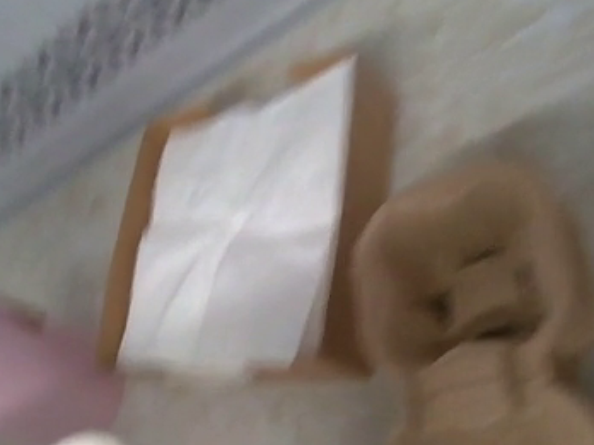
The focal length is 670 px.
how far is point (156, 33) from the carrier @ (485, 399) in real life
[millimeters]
about 486 millimetres
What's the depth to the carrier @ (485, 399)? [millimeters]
about 278 millimetres
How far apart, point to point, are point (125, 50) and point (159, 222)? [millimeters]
about 204 millimetres
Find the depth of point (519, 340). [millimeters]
about 316 millimetres
